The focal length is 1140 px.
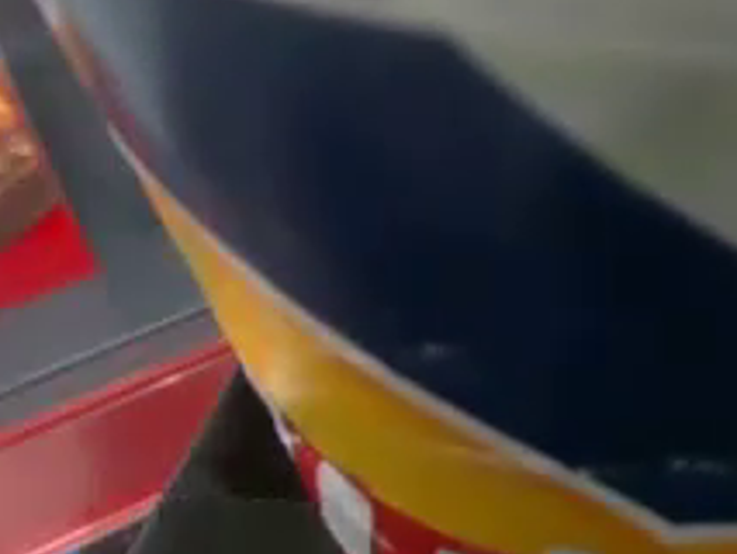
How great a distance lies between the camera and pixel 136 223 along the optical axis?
0.325 metres

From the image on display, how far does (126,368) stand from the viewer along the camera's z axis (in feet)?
0.983

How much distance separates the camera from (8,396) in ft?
0.977

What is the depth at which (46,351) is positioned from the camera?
0.303 meters

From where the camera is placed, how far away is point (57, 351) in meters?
0.303
